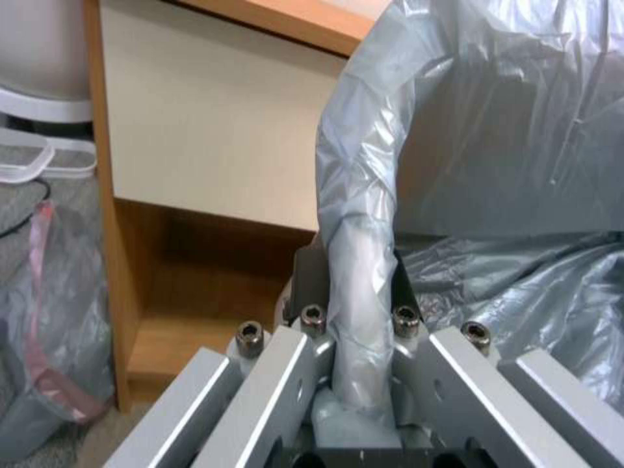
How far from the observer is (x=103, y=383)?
402 millimetres

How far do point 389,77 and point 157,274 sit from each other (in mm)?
535

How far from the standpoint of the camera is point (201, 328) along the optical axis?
1.650ft

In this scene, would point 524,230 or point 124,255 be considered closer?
point 524,230

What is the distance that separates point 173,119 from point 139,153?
0.144ft

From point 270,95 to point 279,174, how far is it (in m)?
0.063

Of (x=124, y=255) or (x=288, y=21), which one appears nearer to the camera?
(x=288, y=21)

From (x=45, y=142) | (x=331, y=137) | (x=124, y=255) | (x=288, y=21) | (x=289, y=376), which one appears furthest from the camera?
(x=45, y=142)

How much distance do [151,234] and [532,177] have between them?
0.485 metres

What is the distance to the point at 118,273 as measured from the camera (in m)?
0.365

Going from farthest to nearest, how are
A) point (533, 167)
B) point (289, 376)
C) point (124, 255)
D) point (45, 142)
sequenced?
point (45, 142)
point (124, 255)
point (533, 167)
point (289, 376)

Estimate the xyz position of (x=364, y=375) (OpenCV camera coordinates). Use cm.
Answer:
(1.5, 3.0, 9.0)

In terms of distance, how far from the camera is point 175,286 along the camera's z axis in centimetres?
54.4

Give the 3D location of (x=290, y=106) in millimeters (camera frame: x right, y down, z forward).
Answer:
(-20, -91, 306)

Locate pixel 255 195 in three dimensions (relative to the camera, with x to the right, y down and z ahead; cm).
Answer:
(-6.1, -3.0, 34.2)

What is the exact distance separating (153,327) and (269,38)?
0.371m

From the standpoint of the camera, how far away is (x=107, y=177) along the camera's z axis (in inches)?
12.25

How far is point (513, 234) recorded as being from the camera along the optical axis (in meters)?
0.188

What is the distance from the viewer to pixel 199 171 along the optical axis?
322 mm

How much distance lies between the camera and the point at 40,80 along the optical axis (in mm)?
771

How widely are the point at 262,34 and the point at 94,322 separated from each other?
1.053 feet

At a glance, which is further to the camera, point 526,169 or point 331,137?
point 526,169

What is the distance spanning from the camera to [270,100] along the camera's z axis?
30.0 cm
